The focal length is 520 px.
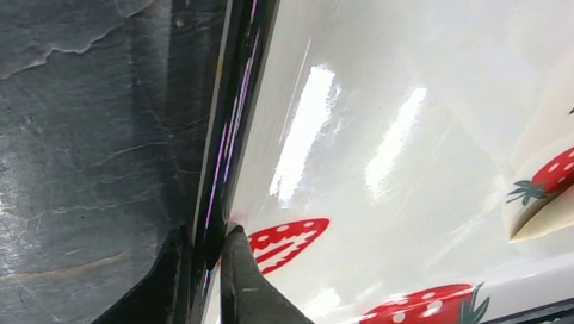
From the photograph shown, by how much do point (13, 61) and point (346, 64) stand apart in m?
0.075

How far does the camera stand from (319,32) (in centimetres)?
11.7

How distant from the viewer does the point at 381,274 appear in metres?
0.234

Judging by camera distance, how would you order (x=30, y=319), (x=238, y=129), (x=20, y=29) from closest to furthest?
1. (x=20, y=29)
2. (x=238, y=129)
3. (x=30, y=319)

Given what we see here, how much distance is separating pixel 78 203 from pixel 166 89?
41mm

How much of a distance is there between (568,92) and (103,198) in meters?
0.144

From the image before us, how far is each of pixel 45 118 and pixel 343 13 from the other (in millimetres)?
67

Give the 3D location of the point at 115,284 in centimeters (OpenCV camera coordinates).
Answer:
(-5.6, 4.0, 16.1)

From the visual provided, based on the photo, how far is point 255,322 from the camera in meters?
0.082

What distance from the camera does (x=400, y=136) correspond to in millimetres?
159

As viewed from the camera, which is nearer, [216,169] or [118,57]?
[118,57]

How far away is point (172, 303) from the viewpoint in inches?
3.57

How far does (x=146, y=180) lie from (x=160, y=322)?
0.055 meters

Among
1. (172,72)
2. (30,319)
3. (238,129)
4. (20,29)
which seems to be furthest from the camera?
(30,319)

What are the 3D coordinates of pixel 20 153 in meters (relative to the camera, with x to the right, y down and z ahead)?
(-0.058, -0.002, 0.106)

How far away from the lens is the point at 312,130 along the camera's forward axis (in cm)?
14.1

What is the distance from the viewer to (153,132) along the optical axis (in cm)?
11.7

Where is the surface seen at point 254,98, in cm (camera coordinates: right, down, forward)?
(-0.8, -1.5, 12.3)

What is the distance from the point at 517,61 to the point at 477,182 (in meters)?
0.059

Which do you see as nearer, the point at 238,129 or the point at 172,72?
the point at 172,72

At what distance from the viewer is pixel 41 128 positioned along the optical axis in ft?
0.339

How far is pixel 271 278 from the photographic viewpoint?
19.7 cm
